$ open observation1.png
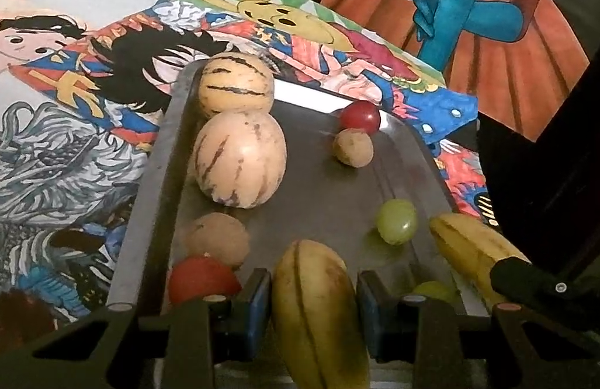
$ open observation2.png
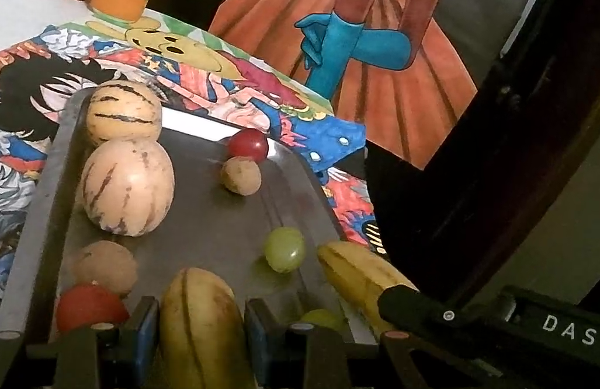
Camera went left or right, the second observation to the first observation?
left
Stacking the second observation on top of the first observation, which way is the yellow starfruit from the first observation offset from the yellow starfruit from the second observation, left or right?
right
